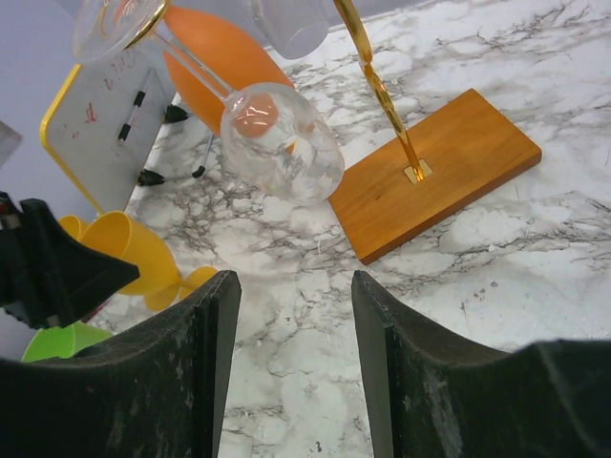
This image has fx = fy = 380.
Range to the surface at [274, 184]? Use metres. Its depth is about 0.258 metres.
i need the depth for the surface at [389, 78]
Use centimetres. 53.0 centimetres from the camera.
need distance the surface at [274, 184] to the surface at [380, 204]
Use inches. I'd say 7.7 inches.
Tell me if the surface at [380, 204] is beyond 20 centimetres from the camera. yes
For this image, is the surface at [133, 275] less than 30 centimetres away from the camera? no
